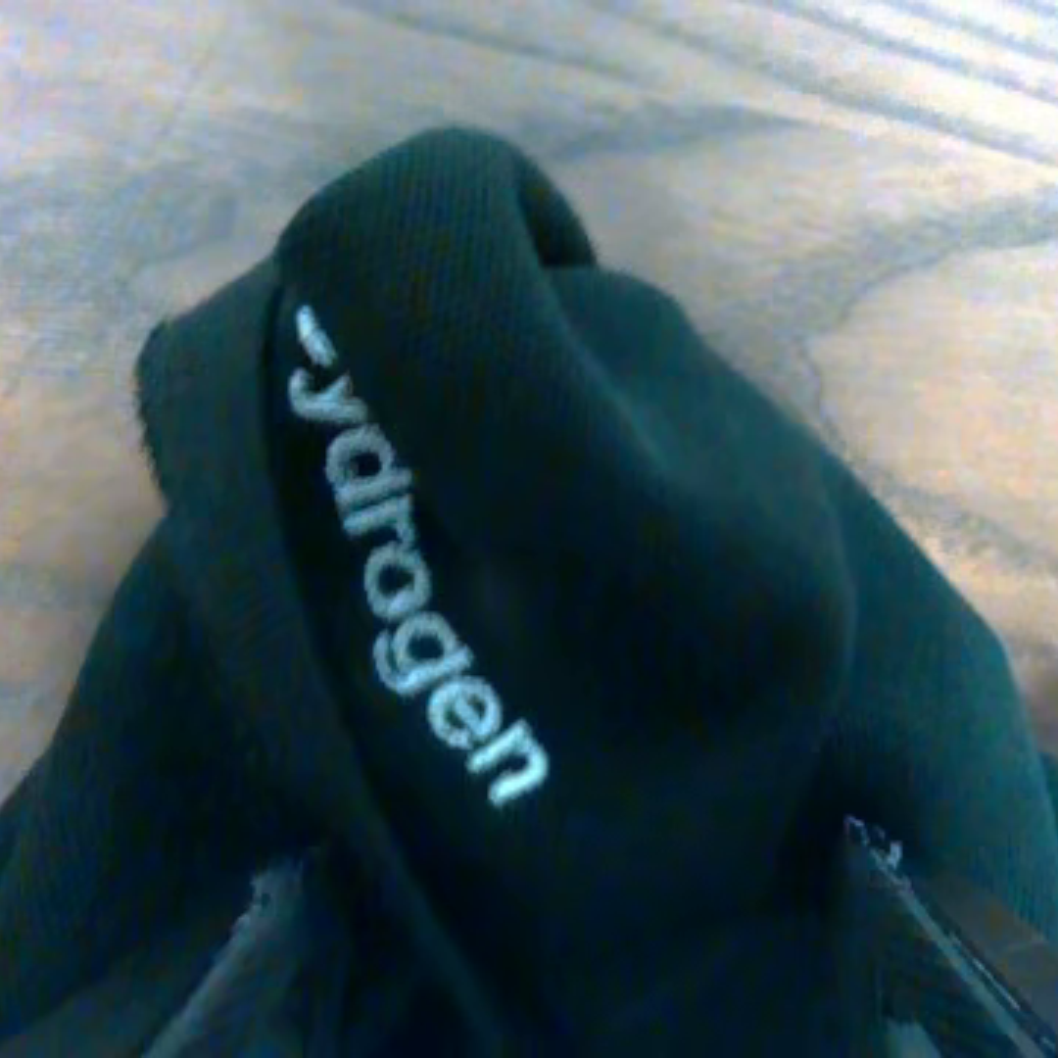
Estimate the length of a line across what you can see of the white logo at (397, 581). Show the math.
Real size ~ 4.1 cm
Edge pixels: (297, 372), (504, 804)
Size in the image = sqrt((504 - 297)**2 + (804 - 372)**2) = 479 px
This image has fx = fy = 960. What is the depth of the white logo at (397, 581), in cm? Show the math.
Distance from the camera = focal length * real size / size in the image = 960 * 4.1 / 479 = 8.2 cm
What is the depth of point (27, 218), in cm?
11.3
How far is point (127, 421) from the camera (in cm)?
11.3
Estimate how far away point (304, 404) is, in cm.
8.1
